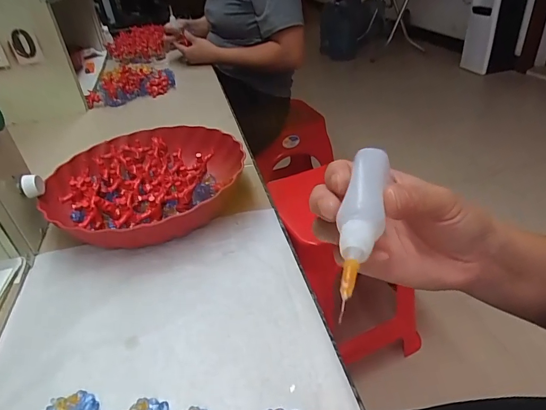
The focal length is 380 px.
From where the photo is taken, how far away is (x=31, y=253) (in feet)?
1.34

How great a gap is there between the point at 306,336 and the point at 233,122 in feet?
1.50

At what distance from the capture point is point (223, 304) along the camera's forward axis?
34.1 cm

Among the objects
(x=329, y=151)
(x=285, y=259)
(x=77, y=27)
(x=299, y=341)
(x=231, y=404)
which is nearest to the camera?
(x=231, y=404)

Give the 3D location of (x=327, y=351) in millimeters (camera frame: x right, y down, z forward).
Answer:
(42, 113, 292)

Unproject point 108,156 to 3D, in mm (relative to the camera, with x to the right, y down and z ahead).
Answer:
(-220, -64, 507)

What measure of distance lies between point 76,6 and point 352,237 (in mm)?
1135

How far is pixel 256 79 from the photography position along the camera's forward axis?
42.05 inches

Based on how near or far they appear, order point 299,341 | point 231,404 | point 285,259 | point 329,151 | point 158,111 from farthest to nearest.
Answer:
point 329,151 → point 158,111 → point 285,259 → point 299,341 → point 231,404

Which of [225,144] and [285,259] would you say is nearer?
[285,259]

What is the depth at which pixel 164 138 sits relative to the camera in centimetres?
54.8

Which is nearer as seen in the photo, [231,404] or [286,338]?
[231,404]

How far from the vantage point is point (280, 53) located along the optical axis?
1.00m

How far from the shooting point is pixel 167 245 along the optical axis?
41.1 cm

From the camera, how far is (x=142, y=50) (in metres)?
1.07

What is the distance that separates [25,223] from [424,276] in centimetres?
40.6

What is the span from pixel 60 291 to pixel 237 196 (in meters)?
0.21

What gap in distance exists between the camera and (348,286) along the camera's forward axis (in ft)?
0.52

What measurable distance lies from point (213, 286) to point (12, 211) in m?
0.23

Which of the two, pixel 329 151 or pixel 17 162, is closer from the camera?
pixel 17 162

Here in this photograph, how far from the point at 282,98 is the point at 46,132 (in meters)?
0.64

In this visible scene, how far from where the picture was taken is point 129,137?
533mm

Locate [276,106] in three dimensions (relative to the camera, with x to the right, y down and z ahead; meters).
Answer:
(0.010, -0.315, 1.210)
